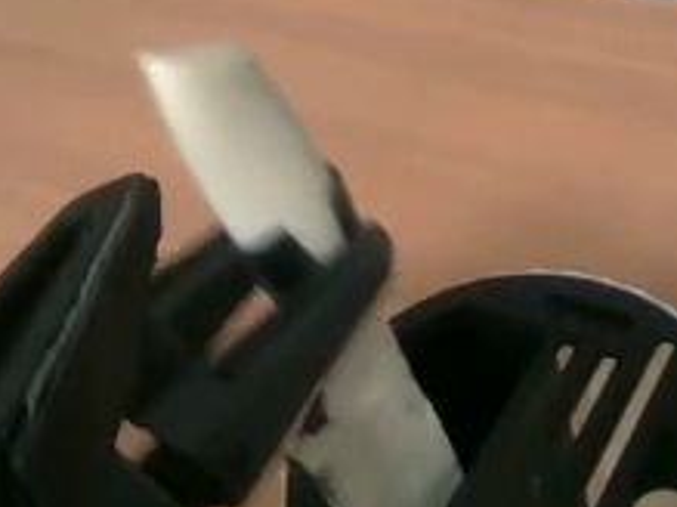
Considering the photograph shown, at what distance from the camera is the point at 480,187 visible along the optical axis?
0.670 metres

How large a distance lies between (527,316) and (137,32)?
68.8 cm

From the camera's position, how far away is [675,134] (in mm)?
646

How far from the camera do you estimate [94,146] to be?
85.4cm

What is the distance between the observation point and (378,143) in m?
0.737

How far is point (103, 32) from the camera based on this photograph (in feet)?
3.228

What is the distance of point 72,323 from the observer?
107mm

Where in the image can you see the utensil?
(273,190)

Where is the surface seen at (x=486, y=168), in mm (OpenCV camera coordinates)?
(103, -58, 680)

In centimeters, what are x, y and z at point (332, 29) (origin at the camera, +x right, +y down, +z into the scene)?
(-0.3, -19.0, 85.8)

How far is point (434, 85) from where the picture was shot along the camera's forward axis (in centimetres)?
76.6

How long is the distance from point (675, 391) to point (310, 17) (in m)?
0.617

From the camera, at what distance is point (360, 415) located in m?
0.300

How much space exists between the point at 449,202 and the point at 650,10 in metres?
0.234
